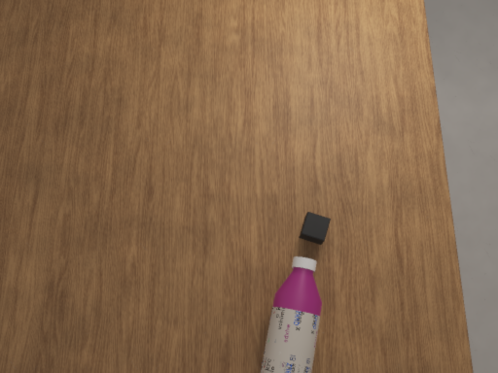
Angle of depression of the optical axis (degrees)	73°
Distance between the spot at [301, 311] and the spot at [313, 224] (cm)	11.6 centimeters
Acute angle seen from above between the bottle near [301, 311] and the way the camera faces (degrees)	10°
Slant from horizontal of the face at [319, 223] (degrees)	0°
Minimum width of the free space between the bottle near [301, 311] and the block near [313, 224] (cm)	2.9 centimeters
